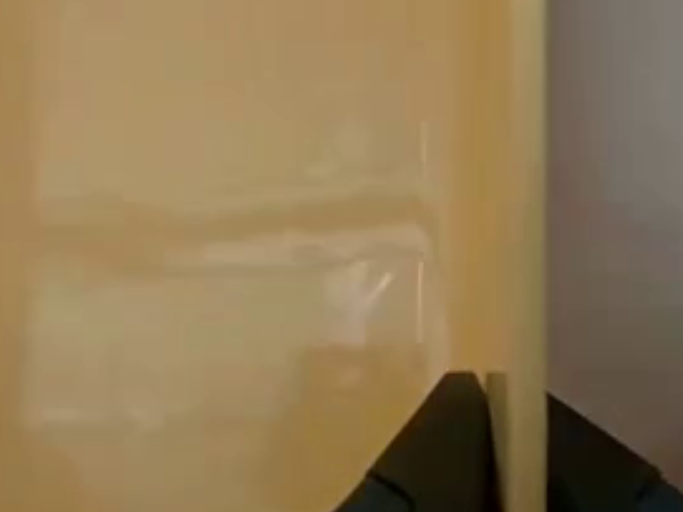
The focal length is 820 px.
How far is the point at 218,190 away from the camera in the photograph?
154 mm

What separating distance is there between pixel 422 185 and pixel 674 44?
53mm

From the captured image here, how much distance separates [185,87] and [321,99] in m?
0.03

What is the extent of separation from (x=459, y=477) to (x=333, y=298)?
0.254 feet

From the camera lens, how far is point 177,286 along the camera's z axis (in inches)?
6.08

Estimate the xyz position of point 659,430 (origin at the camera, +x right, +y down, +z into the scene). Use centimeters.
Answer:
(5.8, 3.2, 14.3)

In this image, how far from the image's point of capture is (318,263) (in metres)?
0.15

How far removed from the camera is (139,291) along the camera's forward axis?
15.6cm

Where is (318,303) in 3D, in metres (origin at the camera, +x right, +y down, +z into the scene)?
(-0.004, 0.009, 0.149)

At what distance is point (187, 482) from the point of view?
0.15m

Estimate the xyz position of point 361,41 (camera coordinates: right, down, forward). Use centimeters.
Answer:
(0.4, -3.9, 15.0)

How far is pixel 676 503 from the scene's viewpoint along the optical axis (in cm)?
6.6

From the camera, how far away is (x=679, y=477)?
142 millimetres

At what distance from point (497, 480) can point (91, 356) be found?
0.315 ft

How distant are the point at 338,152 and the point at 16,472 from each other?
0.282 feet

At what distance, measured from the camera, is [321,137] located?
151 mm

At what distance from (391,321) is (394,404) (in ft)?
0.05

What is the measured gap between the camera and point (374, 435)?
5.71 inches
